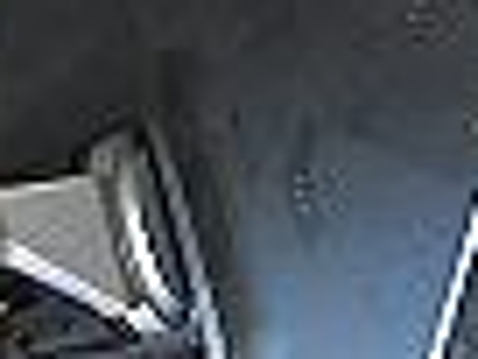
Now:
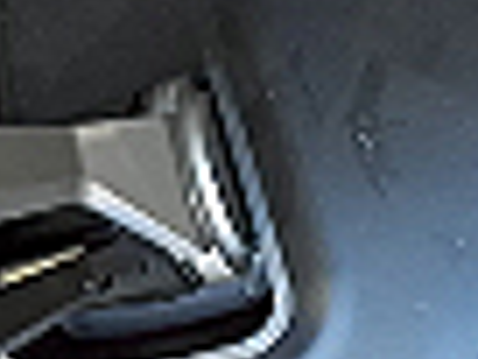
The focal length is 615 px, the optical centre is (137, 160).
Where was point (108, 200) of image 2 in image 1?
[32, 260]
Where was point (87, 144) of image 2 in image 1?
[10, 207]
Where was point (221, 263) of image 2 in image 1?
[152, 319]
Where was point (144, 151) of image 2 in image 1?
[68, 212]
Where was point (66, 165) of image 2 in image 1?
out of view
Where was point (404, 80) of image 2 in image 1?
[336, 142]
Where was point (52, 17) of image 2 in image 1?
[11, 68]
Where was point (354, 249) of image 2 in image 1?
[288, 305]
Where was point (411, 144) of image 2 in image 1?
[342, 203]
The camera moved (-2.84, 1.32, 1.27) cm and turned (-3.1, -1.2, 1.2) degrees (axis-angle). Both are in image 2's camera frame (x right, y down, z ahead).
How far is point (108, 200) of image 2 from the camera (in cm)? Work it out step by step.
In image 1: (32, 260)
Lens distortion: small
Corrected for the turn = (32, 260) rotated by (3.1, 1.2, -1.2) degrees = (48, 228)
Disparity in x = 48 - 108 = -60 px
Pixels from centre = 48 - 137 = -89 px
Depth = (focal length * move right - pixels from centre * move ahead) / disparity = (615 * (-2.84) - (-89) * 1.27) / (-60) = (-1746.6 - (-113.03)) / (-60) = -1633.57 / (-60) = 27.2 cm
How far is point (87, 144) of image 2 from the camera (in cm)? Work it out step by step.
In image 1: (10, 207)
Lens distortion: small
Corrected for the turn = (10, 207) rotated by (3.1, 1.2, -1.2) degrees = (24, 176)
Disparity in x = 24 - 87 = -63 px
Pixels from centre = 24 - 137 = -113 px
Depth = (focal length * move right - pixels from centre * move ahead) / disparity = (615 * (-2.84) - (-113) * 1.27) / (-63) = (-1746.6 - (-143.51)) / (-63) = -1603.09 / (-63) = 25.4 cm
